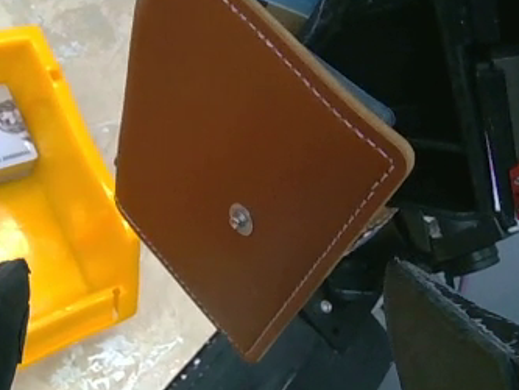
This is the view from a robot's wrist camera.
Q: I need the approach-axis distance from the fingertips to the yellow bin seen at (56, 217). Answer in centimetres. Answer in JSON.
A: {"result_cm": 16.4}
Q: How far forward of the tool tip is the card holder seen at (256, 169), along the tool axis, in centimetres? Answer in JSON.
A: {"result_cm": 1.5}
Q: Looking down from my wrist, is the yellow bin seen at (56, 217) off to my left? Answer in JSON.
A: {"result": true}
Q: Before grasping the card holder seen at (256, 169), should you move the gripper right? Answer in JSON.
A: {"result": true}
